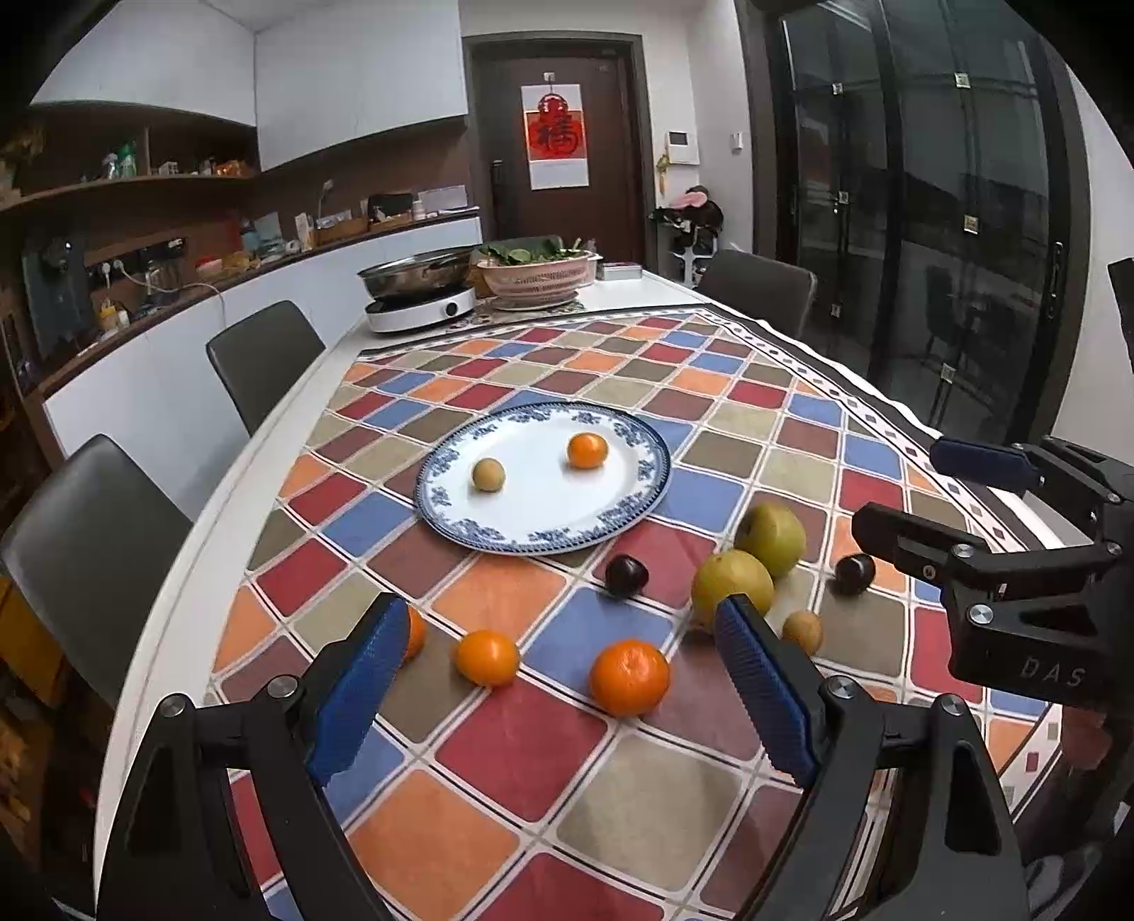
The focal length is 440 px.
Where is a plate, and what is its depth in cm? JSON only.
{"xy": [549, 506], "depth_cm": 33.9}
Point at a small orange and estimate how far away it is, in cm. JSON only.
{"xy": [628, 673], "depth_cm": 18.9}
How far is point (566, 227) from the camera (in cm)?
217.4
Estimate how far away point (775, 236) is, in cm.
160.6
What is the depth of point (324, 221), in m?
1.65
